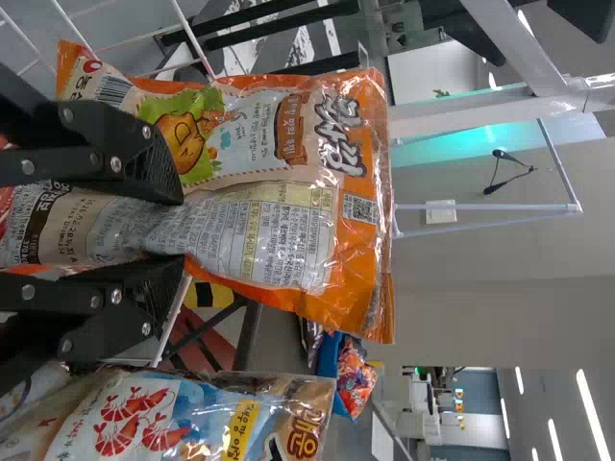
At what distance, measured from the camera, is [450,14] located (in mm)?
1425

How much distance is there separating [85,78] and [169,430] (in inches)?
7.82

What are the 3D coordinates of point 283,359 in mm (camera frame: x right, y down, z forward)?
(-71, 338, 971)

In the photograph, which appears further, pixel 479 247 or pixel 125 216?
pixel 479 247

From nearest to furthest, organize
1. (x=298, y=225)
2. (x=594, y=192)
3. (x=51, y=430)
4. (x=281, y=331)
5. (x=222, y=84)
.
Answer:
(x=51, y=430) → (x=298, y=225) → (x=222, y=84) → (x=281, y=331) → (x=594, y=192)

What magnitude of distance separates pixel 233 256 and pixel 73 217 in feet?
0.267

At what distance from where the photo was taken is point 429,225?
148.7cm

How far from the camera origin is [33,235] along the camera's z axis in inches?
6.72

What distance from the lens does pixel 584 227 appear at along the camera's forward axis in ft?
4.161

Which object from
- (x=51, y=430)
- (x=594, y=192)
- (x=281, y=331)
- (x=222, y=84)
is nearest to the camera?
(x=51, y=430)

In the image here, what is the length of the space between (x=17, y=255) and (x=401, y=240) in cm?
142.2

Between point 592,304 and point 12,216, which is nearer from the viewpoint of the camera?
point 12,216

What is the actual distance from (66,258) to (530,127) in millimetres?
1900

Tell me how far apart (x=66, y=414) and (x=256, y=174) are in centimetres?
11.2

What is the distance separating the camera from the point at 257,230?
0.151m

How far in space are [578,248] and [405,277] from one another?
57.7 centimetres

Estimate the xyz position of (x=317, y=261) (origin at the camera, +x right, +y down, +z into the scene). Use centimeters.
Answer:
(0.2, 1.3, 15.2)

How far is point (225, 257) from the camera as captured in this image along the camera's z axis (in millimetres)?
149

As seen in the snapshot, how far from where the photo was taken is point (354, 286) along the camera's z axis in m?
0.155

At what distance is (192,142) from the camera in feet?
0.634

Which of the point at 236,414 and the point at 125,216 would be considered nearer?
the point at 236,414

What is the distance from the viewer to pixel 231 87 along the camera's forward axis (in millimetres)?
208

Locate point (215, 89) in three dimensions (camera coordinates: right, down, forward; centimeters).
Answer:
(-5.3, -7.7, 20.9)
